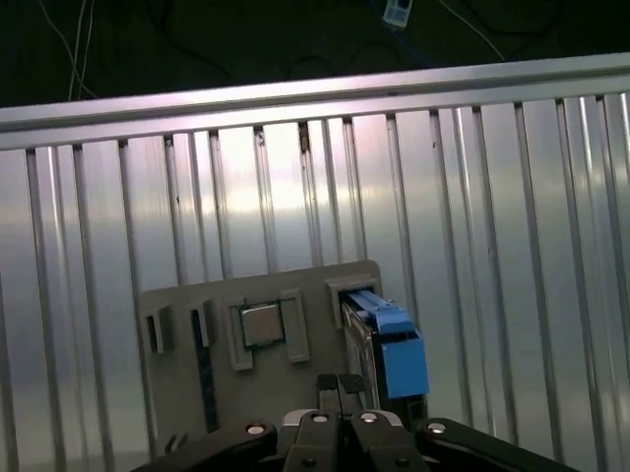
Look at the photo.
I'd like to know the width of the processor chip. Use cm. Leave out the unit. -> 3.2
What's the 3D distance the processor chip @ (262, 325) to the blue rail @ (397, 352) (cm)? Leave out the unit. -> 16.2
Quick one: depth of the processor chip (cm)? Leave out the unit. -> 32.5
